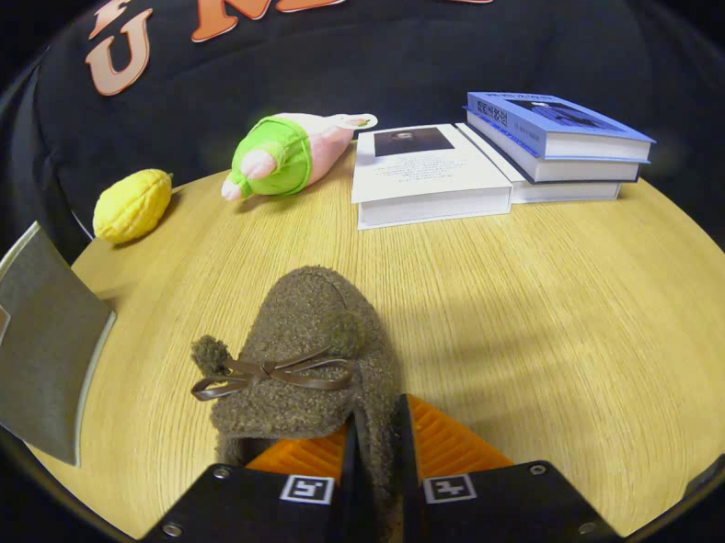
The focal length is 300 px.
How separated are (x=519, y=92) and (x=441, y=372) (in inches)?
27.13

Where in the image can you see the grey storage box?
[37,352]

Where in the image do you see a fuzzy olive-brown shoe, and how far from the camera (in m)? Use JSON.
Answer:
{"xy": [313, 352], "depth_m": 0.129}

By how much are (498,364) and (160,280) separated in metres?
0.374

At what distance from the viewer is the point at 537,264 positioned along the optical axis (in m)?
0.229

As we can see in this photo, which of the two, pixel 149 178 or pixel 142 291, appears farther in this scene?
pixel 149 178

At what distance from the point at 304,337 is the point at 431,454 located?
8.3 cm

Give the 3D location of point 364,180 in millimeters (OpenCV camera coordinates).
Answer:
(1, -112, 311)

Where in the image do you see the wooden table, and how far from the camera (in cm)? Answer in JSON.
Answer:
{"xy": [566, 318], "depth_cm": 18.5}

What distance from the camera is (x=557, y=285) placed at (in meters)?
0.208

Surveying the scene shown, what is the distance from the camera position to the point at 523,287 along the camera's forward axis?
0.216 meters

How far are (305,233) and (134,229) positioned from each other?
34.7 cm

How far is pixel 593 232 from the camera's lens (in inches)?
9.49

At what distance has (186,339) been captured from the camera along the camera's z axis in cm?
24.1

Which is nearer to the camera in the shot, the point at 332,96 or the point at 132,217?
the point at 132,217

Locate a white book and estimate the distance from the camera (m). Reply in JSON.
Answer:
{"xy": [428, 176], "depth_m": 0.297}

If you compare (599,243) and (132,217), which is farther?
(132,217)

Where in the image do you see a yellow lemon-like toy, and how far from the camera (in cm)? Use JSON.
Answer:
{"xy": [132, 205], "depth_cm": 39.2}

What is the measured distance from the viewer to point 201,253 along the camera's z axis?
1.109 feet

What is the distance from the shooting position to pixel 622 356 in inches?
5.74

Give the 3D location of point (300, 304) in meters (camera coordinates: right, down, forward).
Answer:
(-0.034, 0.020, 0.159)

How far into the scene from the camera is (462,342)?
194 millimetres
